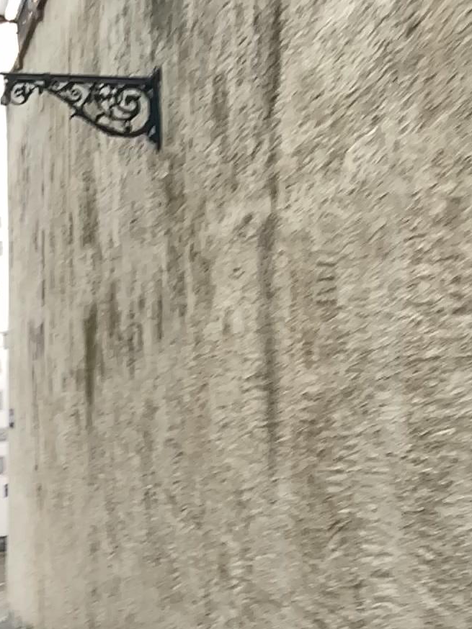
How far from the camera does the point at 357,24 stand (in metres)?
3.97

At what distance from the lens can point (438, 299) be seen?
3336mm

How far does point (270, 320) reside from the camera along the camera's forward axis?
15.7ft

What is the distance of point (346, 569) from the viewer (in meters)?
4.00

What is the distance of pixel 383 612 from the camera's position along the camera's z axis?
12.1 ft

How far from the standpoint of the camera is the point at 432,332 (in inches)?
133

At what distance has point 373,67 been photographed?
150 inches

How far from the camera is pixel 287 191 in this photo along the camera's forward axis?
461 cm

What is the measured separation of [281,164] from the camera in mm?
4677
